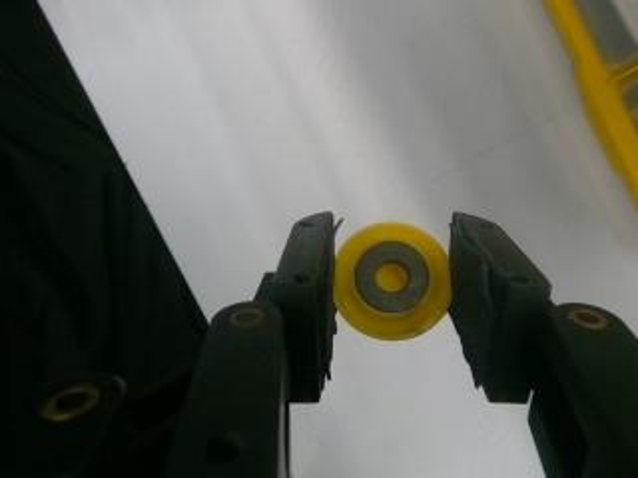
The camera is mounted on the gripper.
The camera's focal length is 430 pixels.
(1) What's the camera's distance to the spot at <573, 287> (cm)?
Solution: ~31.9 cm
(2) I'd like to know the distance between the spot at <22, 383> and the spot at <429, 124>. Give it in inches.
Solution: ~16.4 in
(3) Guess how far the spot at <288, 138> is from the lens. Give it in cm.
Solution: ~34.1 cm
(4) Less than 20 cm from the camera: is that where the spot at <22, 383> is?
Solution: no
